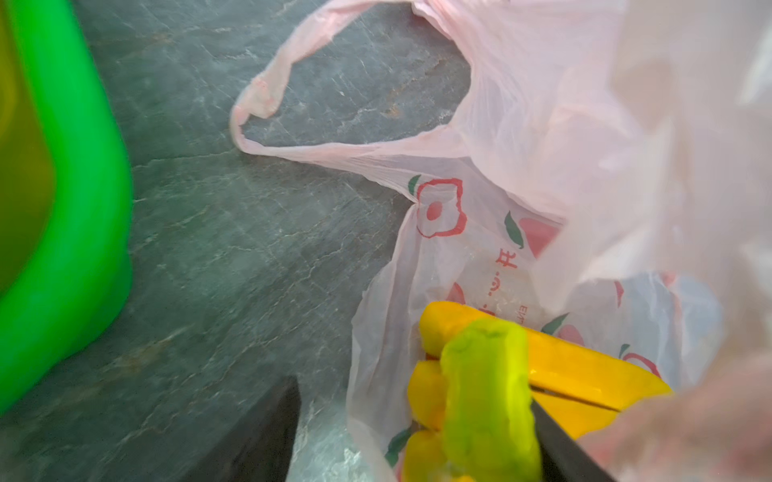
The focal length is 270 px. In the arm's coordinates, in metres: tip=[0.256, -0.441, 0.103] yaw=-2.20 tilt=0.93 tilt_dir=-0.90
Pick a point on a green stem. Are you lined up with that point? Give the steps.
Green stem: at (485, 384)
Where the gripper would land if lowered straight down: (344, 379)
Offset right in the image ≈ 0.013 m
Offset up in the image ≈ 0.004 m
Image right, in the arm's axes = (cos(yaw), sin(yaw)) = (cos(-2.20), sin(-2.20)) = (-0.589, -0.808)
Image up, in the arm's axes = (-sin(yaw), cos(yaw)) = (0.808, -0.589)
Move = offset right × image right + offset up × image up = 0.013 × (-0.589, -0.808) + 0.004 × (0.808, -0.589) = (-0.004, -0.013) m
Goal = tip + move = (0.256, -0.441) + (-0.004, -0.013) = (0.252, -0.454) m
Distance to move = √((-0.004)² + (-0.013)²) = 0.014 m
Lined up (within 0.02 m)? 0.014 < 0.02, so yes
